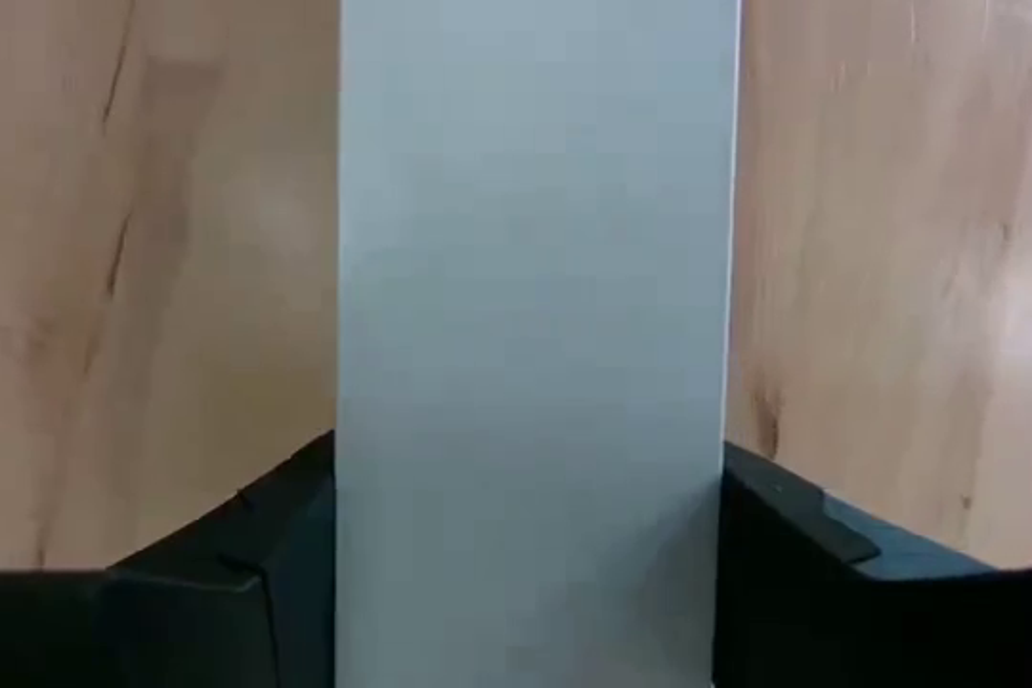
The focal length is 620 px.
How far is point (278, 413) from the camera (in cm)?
12.2
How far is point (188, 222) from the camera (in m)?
0.118
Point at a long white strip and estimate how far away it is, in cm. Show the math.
Location: (536, 165)
Endpoints: (341, 342), (725, 345)
Span in pixels = √((725 − 341)² + (345 − 342)²) = 384 px
Physical span ≈ 4.8 cm
Distance from the camera = focal length × physical span / span in pixels = 620 × 4.8 / 384 = 7.8 cm
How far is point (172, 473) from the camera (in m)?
0.121
